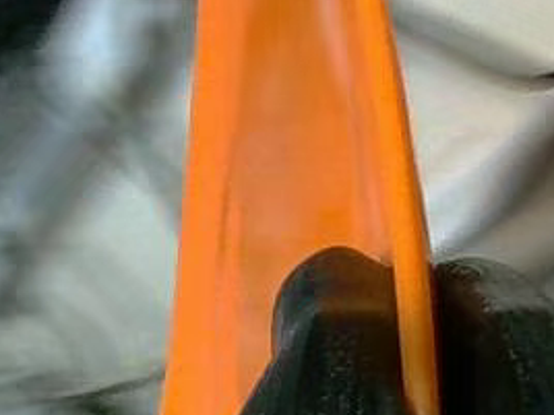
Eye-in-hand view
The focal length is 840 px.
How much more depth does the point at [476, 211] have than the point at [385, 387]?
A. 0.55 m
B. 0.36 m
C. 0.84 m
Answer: B.
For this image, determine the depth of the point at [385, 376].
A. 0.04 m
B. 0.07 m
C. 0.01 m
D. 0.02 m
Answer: B.
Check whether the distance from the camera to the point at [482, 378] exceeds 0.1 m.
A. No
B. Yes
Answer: A.
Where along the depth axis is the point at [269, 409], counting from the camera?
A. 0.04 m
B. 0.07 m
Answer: B.
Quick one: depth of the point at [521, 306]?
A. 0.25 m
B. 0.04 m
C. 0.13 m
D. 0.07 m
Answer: D.
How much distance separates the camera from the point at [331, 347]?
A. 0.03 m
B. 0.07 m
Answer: B.
